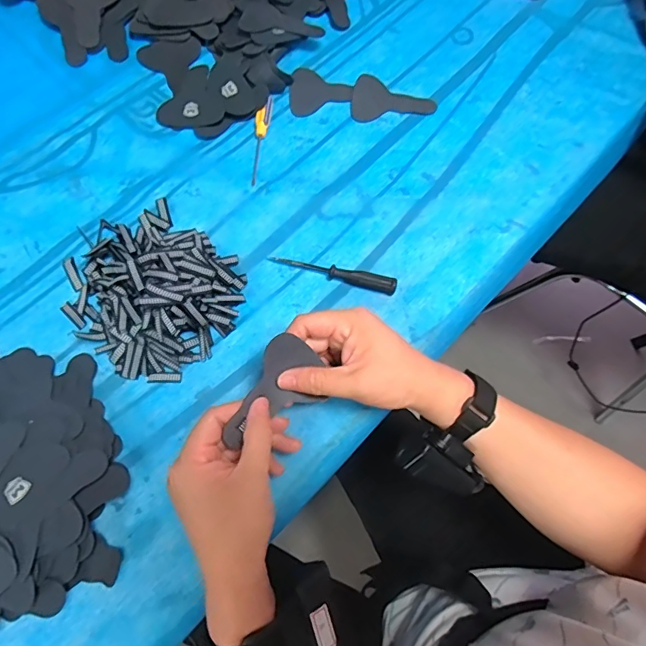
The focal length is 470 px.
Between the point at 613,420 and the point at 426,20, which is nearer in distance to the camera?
the point at 426,20

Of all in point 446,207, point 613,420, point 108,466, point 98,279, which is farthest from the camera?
point 613,420

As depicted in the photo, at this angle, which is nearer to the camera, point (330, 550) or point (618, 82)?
point (618, 82)

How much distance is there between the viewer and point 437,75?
23.40 inches

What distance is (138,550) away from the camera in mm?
385

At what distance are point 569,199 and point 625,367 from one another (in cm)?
85.9

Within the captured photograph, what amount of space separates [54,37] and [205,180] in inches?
11.86

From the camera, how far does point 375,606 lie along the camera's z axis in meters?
0.619

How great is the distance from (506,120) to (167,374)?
482 millimetres

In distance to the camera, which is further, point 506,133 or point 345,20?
point 345,20

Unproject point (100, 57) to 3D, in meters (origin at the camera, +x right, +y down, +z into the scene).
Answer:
(-0.276, -0.330, 0.583)

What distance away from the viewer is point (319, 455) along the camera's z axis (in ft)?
1.371

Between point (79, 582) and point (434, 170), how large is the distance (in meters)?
0.523

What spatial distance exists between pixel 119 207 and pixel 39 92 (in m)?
0.201

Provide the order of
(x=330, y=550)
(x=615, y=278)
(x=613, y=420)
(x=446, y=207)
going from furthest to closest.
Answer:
(x=613, y=420) > (x=330, y=550) > (x=615, y=278) > (x=446, y=207)

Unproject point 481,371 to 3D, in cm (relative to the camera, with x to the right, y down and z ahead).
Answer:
(39.9, 12.1, 118.4)

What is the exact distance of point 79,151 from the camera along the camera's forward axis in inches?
21.01

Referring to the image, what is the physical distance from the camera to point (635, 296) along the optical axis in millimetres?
798

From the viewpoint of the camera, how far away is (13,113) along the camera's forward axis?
21.66 inches

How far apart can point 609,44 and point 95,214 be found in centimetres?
66.0

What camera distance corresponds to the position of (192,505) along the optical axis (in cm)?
33.9

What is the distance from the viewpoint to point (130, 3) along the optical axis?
0.594 meters

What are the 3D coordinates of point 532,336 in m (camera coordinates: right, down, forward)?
(0.540, 0.034, 1.208)
